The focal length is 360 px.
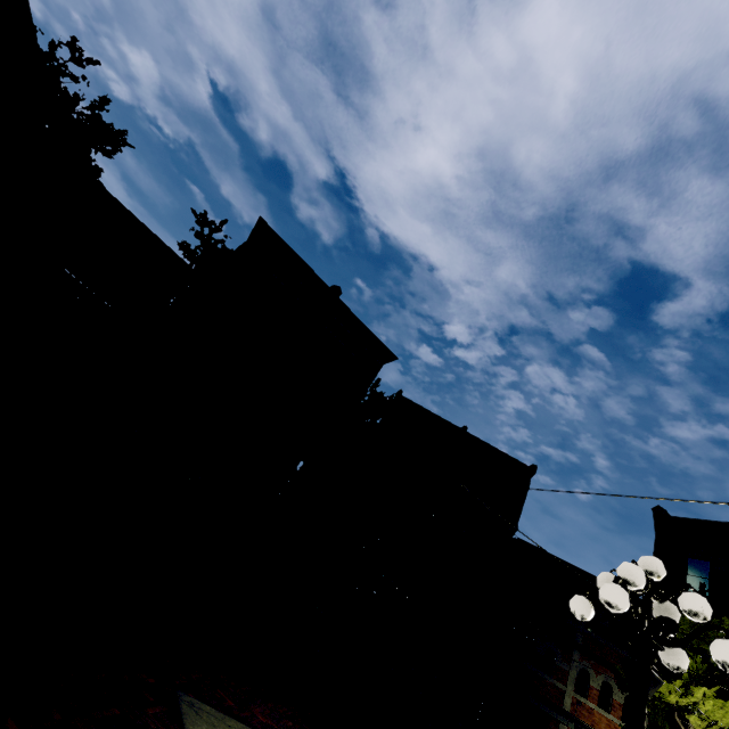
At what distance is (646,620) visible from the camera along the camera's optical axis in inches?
145

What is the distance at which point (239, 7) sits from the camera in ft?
260

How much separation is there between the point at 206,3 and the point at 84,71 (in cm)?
2908

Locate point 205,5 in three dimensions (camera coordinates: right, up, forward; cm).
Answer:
(-3376, 7635, 7744)

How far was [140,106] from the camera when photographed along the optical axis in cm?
7756

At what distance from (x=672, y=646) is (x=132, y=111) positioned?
106 meters

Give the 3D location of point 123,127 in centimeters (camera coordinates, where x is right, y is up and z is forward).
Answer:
(-5089, 5017, 7700)

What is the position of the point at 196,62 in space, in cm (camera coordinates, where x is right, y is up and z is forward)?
(-3673, 6612, 7969)

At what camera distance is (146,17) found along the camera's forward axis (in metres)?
74.6

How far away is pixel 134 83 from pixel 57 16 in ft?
46.6

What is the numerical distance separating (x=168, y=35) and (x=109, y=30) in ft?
34.6

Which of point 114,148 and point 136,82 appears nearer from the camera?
point 114,148

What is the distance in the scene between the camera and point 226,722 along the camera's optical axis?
14.8ft

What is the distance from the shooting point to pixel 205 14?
77.9 metres

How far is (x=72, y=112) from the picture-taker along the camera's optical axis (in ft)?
41.2

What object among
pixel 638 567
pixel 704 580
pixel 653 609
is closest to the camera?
pixel 638 567

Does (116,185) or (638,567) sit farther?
(116,185)

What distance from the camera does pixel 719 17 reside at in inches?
3140

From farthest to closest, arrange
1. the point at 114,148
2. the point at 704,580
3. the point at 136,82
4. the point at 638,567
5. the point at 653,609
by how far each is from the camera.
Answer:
the point at 136,82, the point at 704,580, the point at 114,148, the point at 653,609, the point at 638,567

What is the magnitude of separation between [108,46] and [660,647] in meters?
111

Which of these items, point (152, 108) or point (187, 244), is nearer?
point (187, 244)

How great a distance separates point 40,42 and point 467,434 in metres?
104

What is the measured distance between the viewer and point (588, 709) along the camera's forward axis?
17016 mm
